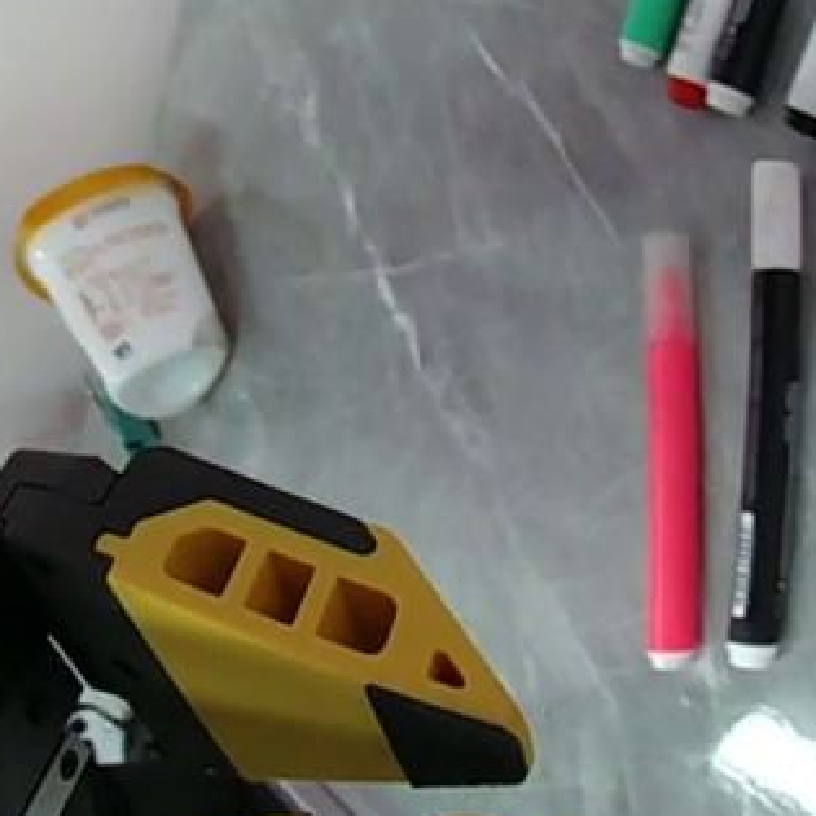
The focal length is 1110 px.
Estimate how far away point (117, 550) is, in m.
0.15
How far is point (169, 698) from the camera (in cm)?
16.6
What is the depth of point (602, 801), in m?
0.33
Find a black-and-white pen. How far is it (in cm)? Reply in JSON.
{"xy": [773, 402], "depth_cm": 29.1}
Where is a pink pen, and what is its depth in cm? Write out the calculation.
Position in the image: (674, 457)
Edge pixels: (670, 234), (676, 669)
Size in pixels = √((676 - 670)² + (669 - 234)²) = 435 px
Real size ≈ 13.3 cm
Depth = focal length · real size / size in pixels = 1110 · 13.3 / 435 = 33.9 cm
